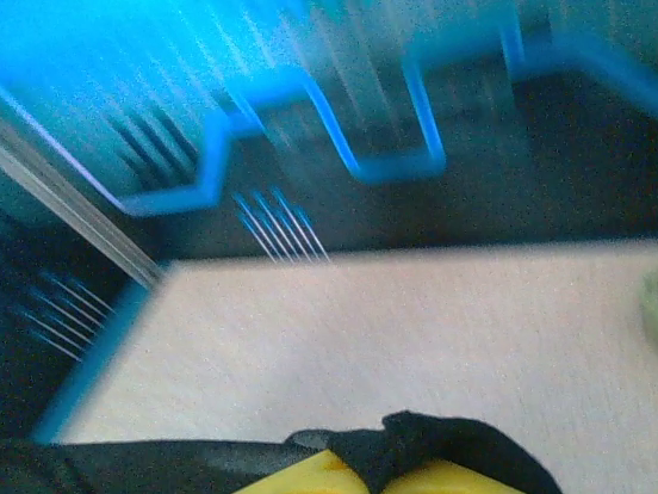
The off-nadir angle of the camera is 51°.
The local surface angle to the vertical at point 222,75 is 1°.
